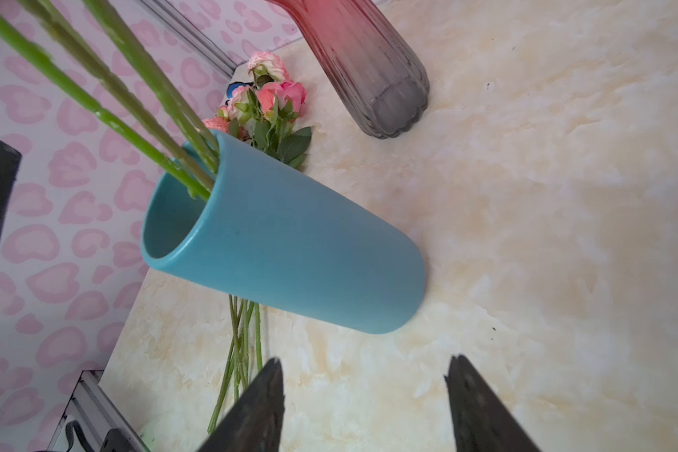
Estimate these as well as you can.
Q: Is the strip of image to the left of the stem at (190,130) narrower than the strip to its right?
A: yes
Q: If rows were numbered upward starting from the bottom edge, which of the stem at (190,130) or the blue vase at (279,243) would be in a higher-numbered row?
A: the stem
